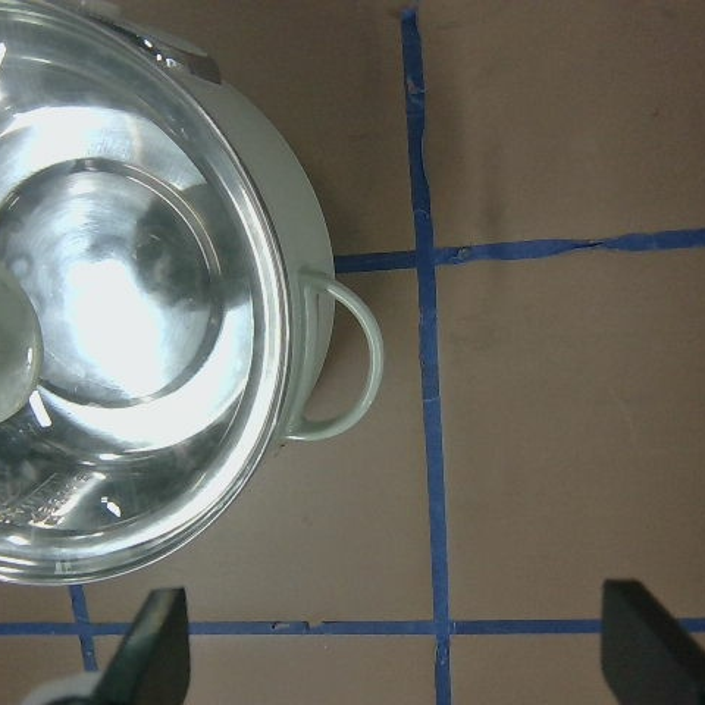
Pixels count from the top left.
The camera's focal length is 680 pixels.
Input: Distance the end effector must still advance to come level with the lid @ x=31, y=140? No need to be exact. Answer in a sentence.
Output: Projected onto the approach axis, the distance from the fingertips to the lid @ x=31, y=140 comes to 0.17 metres.
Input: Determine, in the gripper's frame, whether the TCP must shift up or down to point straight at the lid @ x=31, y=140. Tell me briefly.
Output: The gripper should go up.
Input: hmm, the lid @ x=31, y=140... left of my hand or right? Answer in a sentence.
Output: The lateral correction needed for the lid @ x=31, y=140 is to the left.
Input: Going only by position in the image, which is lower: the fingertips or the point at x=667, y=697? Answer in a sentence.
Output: In the image, the point at x=667, y=697 appears lower than the fingertips.
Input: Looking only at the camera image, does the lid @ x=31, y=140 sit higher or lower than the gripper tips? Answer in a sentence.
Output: In the camera image, the lid @ x=31, y=140 appears higher than the gripper tips.
